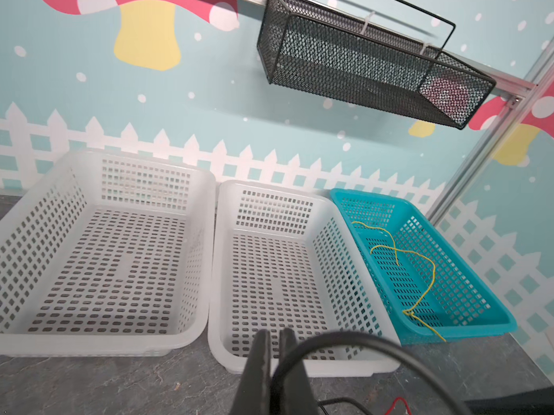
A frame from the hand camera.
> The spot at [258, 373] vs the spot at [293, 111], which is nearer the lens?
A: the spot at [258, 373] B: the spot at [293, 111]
A
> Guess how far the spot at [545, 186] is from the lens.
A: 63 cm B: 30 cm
A
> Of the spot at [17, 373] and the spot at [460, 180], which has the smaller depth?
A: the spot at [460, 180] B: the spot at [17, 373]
B
